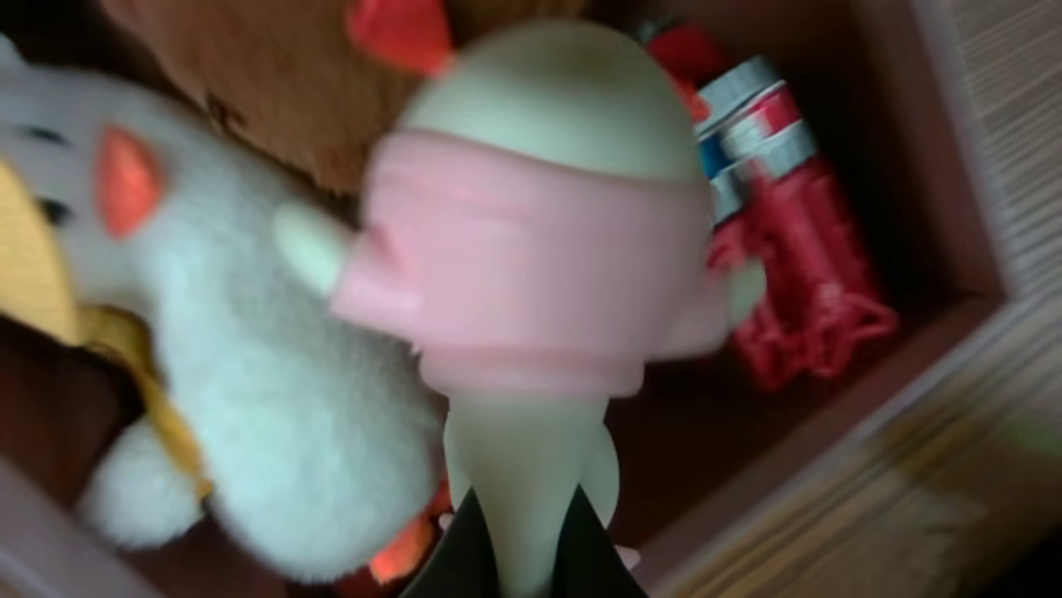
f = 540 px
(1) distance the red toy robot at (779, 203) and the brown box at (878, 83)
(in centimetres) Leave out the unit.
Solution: 3.7
